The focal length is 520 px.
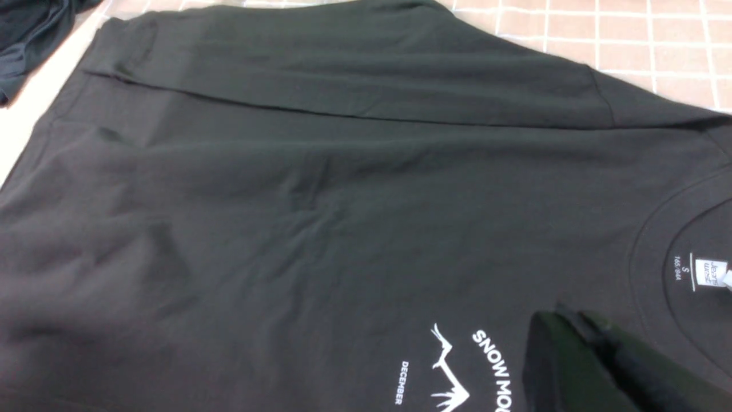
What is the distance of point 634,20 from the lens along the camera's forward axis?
0.509m

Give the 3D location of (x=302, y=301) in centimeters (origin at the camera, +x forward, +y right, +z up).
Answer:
(39.8, -5.7, -6.6)

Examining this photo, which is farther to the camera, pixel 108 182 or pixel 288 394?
pixel 108 182

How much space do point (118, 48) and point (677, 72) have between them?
57.1 cm

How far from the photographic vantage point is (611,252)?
0.385 metres

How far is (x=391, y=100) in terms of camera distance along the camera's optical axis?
0.488 m

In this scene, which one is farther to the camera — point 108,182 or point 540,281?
point 108,182

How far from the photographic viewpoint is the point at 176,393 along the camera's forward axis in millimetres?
376

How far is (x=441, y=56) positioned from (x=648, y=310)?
0.952 feet

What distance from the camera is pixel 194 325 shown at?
399 millimetres

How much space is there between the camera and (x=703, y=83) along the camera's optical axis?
0.457 meters

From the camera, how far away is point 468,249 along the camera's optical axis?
0.403 meters

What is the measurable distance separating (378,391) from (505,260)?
0.444 feet

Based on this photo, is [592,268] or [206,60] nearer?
[592,268]

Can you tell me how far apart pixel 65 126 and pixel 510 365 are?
0.490 meters

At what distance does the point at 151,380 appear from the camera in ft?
1.256

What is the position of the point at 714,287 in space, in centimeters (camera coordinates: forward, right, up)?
(36.2, 23.5, -5.0)

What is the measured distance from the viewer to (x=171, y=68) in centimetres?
54.0

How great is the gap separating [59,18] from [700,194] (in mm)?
711

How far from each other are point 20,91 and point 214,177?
0.321 m

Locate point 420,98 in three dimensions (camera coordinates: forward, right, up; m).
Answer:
(0.483, 0.040, 0.109)
